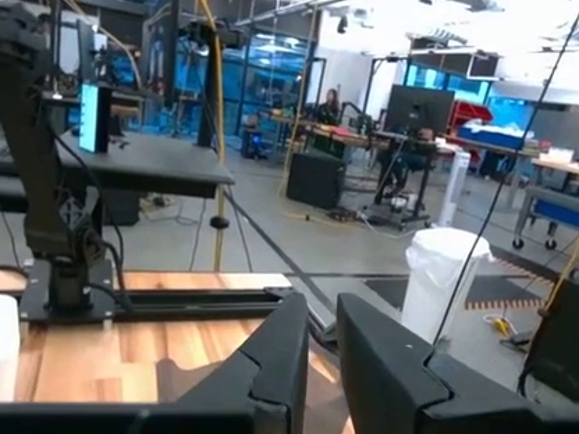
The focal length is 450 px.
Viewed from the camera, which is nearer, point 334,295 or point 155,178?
point 155,178

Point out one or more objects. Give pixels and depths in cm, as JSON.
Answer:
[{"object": "narrow slit", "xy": [324, 355], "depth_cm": 54.6}]

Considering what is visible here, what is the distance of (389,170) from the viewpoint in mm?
4763

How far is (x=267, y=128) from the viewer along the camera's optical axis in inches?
228.07

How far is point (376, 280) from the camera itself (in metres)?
3.196

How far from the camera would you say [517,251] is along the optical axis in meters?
4.381

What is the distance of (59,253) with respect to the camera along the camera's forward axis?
1.971ft

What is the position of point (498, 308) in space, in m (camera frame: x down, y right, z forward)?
(0.643, 1.476, 3.157)

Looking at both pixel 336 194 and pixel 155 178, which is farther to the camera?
pixel 336 194

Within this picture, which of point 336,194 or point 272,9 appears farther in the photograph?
point 272,9

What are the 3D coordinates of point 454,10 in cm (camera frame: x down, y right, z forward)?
(-227.0, 181.4, 501.9)

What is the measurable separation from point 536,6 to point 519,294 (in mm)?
3247

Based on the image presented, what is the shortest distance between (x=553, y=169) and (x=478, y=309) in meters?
1.932

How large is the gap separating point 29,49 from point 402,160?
4.654m

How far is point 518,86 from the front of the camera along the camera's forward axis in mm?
5088

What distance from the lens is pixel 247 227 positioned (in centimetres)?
381.1

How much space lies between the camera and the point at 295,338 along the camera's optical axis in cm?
7.8

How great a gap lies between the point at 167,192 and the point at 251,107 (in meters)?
4.838
